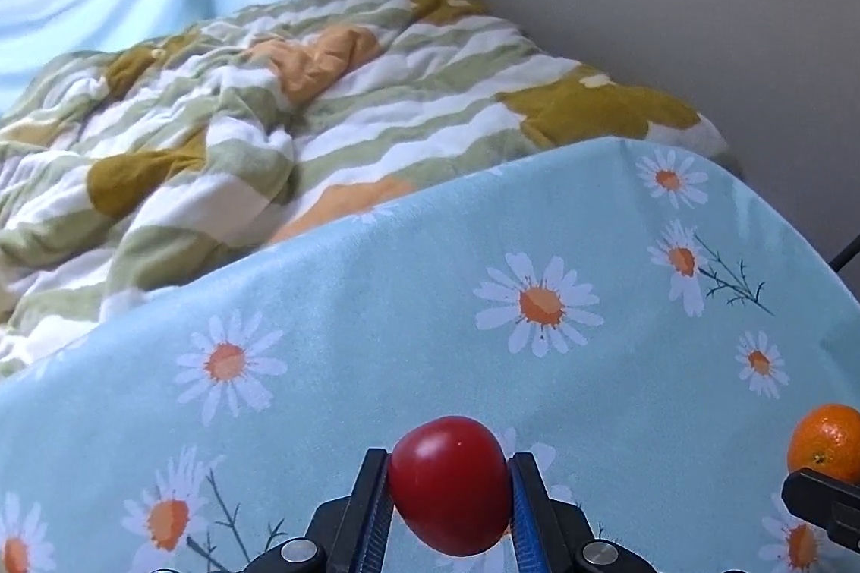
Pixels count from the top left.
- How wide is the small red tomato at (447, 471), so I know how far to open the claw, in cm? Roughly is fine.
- 3 centimeters.
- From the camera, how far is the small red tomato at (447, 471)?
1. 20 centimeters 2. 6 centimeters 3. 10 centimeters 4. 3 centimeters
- 3.
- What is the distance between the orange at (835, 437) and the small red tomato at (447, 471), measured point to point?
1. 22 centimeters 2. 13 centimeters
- 2.
